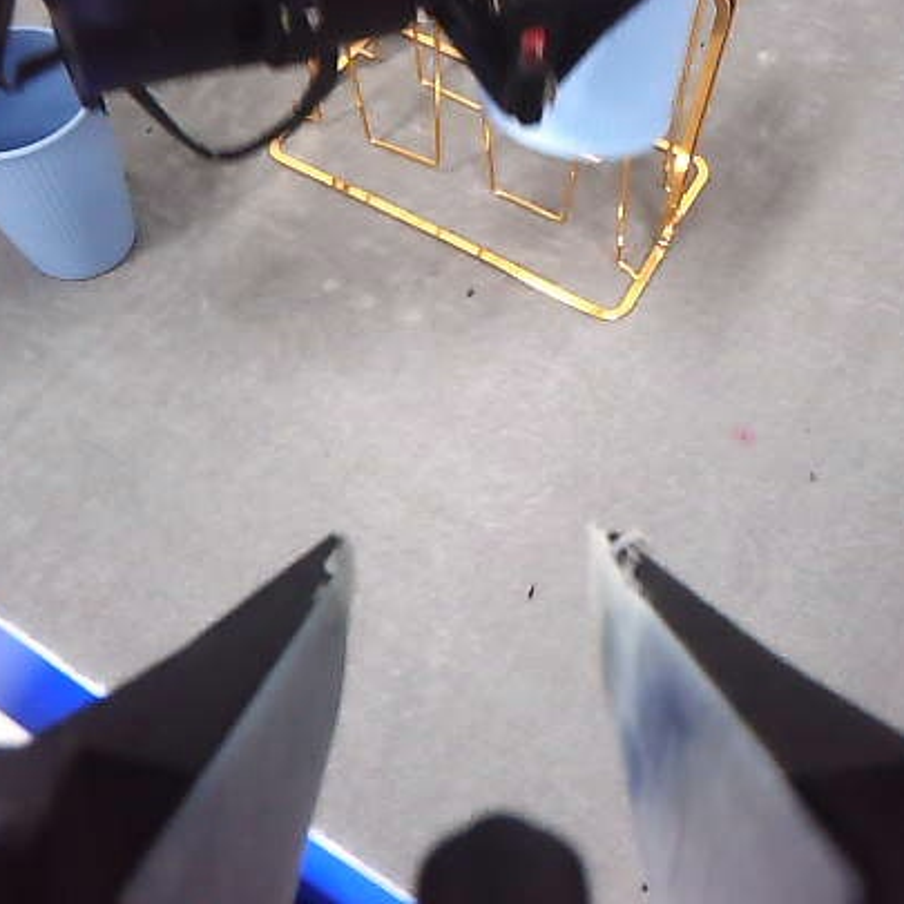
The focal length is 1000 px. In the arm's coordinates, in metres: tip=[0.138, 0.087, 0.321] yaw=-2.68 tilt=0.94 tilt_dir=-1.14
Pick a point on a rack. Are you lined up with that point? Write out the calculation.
Rack: pixel (619, 309)
Going straight down, the gripper lands at: (440, 858)
Gap right in the image ~ 0.083 m
Gap up in the image ~ 0.257 m
Image right, in the arm's axes = (cos(yaw), sin(yaw)) = (cos(-2.68), sin(-2.68)) = (-0.895, -0.445)
Image up, in the arm's axes = (-sin(yaw), cos(yaw)) = (0.445, -0.895)
Move = gap right * image right + gap up * image up = 0.083 * (-0.895, -0.445) + 0.257 * (0.445, -0.895) = (0.040, -0.267) m
Target = tip + move = (0.138, 0.087) + (0.040, -0.267) = (0.178, -0.180) m
Length of the move = sqrt(0.040**2 + (-0.267)**2) = 0.270 m
Lined up (within 0.02 m)? 0.270 >= 0.02, so no
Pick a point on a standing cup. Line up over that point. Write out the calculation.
Standing cup: pixel (43, 168)
Going straight down, the gripper lands at: (440, 858)
Gap right in the image ~ -0.185 m
Gap up in the image ~ 0.259 m
Image right, in the arm's axes = (cos(yaw), sin(yaw)) = (cos(-2.68), sin(-2.68)) = (-0.895, -0.445)
Image up, in the arm's axes = (-sin(yaw), cos(yaw)) = (0.445, -0.895)
Move = gap right * image right + gap up * image up = -0.185 * (-0.895, -0.445) + 0.259 * (0.445, -0.895) = (0.281, -0.149) m
Target = tip + move = (0.138, 0.087) + (0.281, -0.149) = (0.419, -0.062) m
Length of the move = sqrt(0.281**2 + (-0.149)**2) = 0.318 m
Lined up before moving (within 0.02 m)? 0.318 >= 0.02, so no
